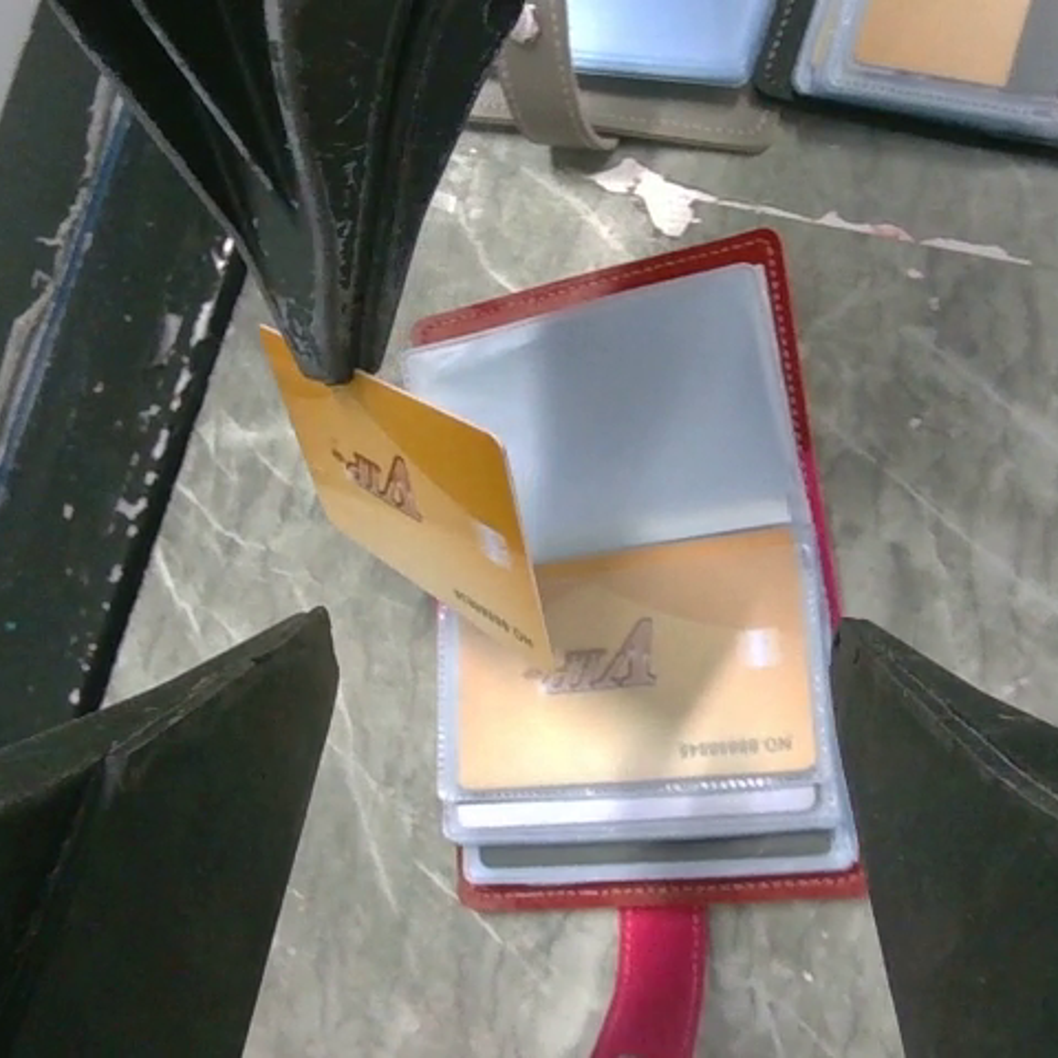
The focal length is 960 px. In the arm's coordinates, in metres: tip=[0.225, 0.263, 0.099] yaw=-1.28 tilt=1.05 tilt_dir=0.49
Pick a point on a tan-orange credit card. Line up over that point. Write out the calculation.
Tan-orange credit card: at (668, 699)
Where the gripper would land: (697, 650)
Gap right in the picture ≈ -0.007 m
Gap up in the picture ≈ -0.012 m
Picture right, in the arm's axes = (cos(yaw), sin(yaw)) = (cos(-1.28), sin(-1.28)) = (0.287, -0.958)
Picture up, in the arm's axes = (-sin(yaw), cos(yaw)) = (0.958, 0.287)
Move = gap right × picture right + gap up × picture up = -0.007 × (0.287, -0.958) + (-0.012) × (0.958, 0.287) = (-0.014, 0.003) m
Goal = tip + move = (0.225, 0.263) + (-0.014, 0.003) = (0.211, 0.266) m
Distance to move = √((-0.014)² + 0.003²) = 0.014 m
Lined up before moving (within 0.02 m)? 0.014 < 0.02, so yes
